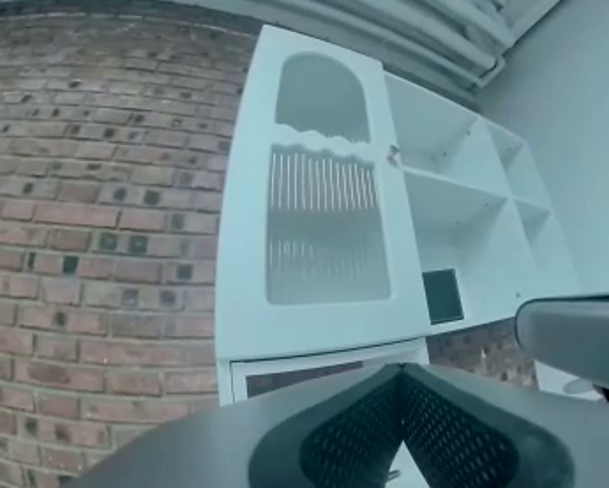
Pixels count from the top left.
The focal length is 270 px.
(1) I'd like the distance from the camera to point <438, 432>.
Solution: about 7.1 centimetres
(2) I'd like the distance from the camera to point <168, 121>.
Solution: about 74.1 centimetres
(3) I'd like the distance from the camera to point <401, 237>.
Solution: about 41.6 centimetres
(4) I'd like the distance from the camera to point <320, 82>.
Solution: about 51.6 centimetres
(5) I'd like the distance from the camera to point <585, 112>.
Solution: about 66.7 centimetres
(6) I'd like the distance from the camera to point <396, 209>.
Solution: about 43.2 centimetres
